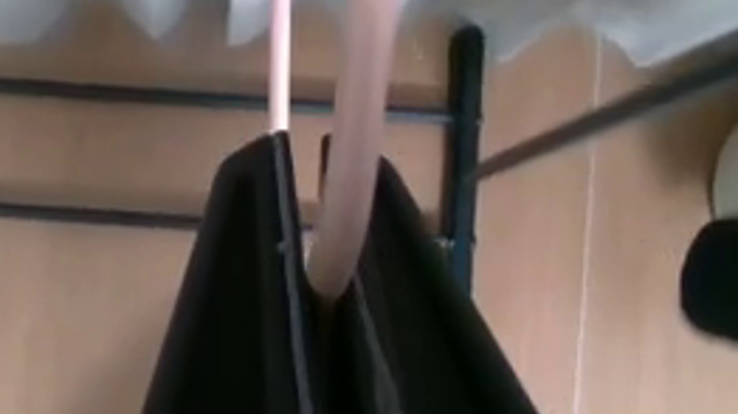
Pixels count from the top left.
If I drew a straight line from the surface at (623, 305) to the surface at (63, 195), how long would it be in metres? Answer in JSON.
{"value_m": 0.77}
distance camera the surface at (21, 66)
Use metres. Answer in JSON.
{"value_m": 1.20}
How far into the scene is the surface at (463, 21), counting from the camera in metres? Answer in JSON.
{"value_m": 1.28}
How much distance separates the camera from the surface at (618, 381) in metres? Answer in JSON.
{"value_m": 1.29}
